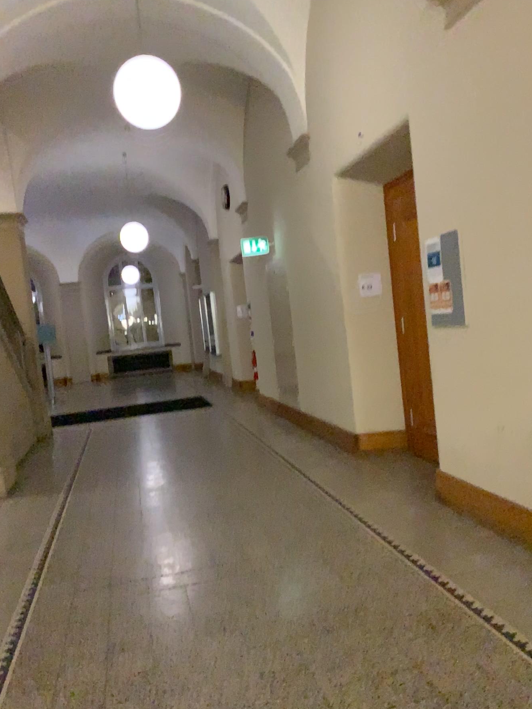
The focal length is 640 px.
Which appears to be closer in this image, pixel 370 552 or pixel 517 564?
pixel 517 564

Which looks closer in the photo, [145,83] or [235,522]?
[235,522]

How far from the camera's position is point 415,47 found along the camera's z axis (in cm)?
411

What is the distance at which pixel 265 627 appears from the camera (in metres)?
2.92

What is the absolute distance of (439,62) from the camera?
3890mm

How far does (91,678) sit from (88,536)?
1770 mm

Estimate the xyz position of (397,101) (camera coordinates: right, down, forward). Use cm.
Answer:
(91, -174, 439)

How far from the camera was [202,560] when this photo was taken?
3.76 m

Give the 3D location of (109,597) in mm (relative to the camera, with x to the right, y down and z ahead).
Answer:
(-837, 1295, 3403)

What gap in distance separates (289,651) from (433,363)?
2.42 metres

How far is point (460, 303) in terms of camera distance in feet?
13.2

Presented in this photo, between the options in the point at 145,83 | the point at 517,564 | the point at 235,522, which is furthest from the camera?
the point at 145,83

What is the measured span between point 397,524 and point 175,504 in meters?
1.74

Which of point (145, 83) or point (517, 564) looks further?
point (145, 83)

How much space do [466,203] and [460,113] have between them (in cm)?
52

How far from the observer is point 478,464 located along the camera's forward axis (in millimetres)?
4027

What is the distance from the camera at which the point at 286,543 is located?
3.93 m

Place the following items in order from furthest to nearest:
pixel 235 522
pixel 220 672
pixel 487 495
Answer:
pixel 235 522 > pixel 487 495 > pixel 220 672

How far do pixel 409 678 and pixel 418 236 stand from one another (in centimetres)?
287

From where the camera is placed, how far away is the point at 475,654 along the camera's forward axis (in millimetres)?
2526

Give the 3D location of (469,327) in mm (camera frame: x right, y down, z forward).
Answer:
(1261, -171, 3950)

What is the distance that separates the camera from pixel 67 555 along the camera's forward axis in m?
4.05

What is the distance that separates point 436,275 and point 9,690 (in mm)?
3274
